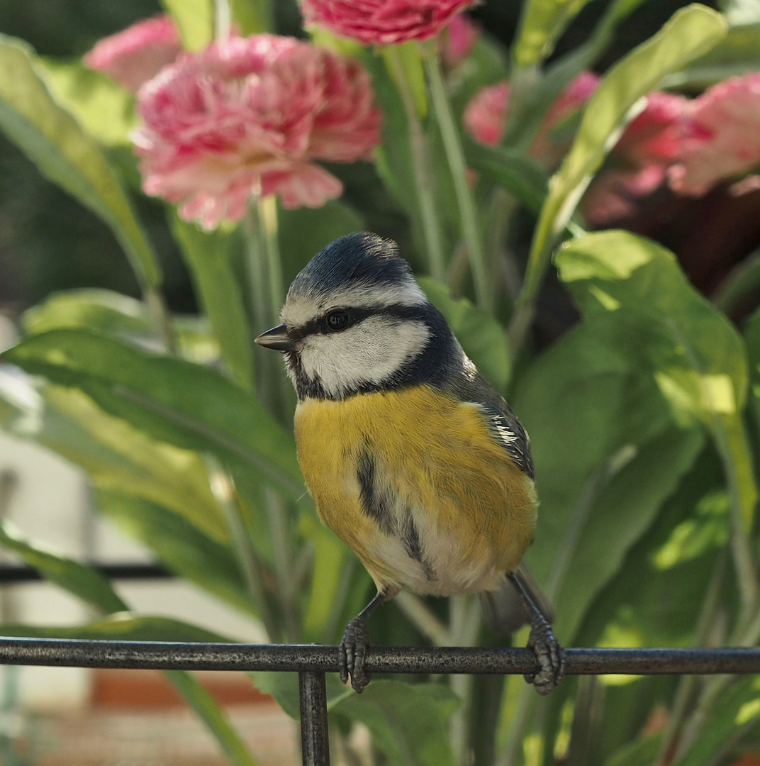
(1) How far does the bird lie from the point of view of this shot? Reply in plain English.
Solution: The depth is 23.4 cm.
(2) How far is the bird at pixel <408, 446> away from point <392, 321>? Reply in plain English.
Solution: Best guess: 2.2 cm.
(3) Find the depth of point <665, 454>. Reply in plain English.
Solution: Its depth is about 28.5 cm.
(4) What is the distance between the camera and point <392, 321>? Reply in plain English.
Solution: 24.3 cm.
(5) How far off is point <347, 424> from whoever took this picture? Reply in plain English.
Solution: Maybe 23.9 cm.
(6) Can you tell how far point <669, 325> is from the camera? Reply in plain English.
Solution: It's roughly 26.0 cm from the lens.
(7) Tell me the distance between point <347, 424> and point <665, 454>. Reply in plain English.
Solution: It comes to 7.8 cm.
